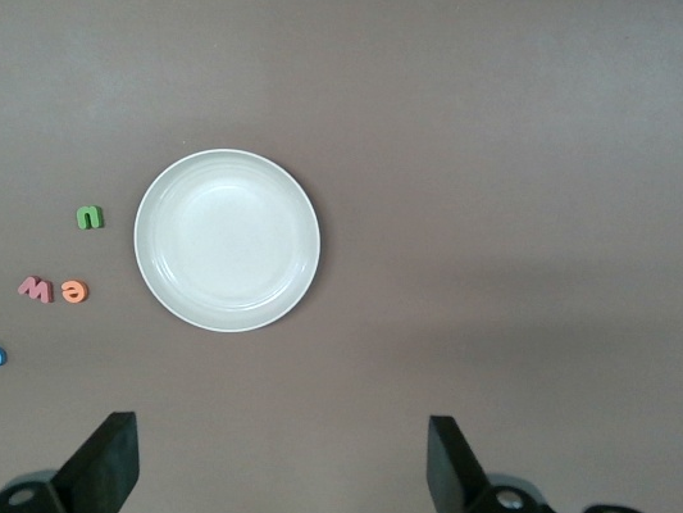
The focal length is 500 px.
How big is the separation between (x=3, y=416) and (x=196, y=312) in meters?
0.28

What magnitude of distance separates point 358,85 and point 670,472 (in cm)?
60.4

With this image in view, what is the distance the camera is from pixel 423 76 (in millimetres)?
525

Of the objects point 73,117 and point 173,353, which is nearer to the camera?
point 73,117

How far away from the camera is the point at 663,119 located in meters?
0.55

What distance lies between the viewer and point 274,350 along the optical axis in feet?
1.90

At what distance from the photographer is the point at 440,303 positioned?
0.58 metres

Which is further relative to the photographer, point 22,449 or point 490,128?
point 22,449

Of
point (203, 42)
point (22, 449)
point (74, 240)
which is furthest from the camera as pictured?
point (22, 449)

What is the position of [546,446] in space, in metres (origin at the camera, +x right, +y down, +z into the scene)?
(0.250, 0.233, 0.619)

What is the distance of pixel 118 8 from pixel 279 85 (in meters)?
0.18

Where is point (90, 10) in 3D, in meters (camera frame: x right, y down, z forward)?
(-0.261, -0.256, 0.496)

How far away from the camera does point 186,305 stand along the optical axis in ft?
1.80

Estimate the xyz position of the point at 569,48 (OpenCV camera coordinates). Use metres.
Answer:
(0.240, -0.220, 0.526)

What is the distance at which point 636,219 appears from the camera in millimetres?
566

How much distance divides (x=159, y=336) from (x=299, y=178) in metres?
0.24

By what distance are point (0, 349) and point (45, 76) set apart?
319 mm

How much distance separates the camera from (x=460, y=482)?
0.12 m

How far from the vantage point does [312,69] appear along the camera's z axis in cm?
51.8

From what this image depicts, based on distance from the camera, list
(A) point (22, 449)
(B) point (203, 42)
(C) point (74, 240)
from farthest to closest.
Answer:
(A) point (22, 449) → (C) point (74, 240) → (B) point (203, 42)

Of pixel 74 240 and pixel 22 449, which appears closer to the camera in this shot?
pixel 74 240

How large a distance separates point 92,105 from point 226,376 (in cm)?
33.7

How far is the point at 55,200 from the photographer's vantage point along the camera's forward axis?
1.748 feet
